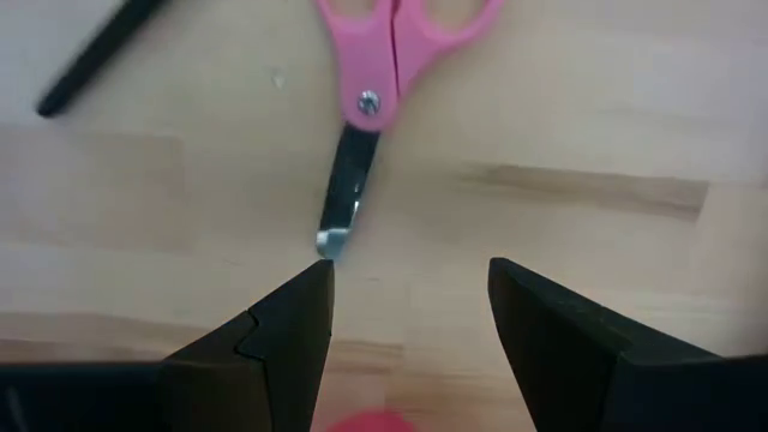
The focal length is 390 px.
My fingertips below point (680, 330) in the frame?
no
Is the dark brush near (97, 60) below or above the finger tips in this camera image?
above
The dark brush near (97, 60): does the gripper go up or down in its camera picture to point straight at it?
up
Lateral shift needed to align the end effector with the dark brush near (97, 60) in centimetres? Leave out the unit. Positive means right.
-10.2
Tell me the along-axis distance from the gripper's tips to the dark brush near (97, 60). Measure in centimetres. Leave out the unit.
3.8
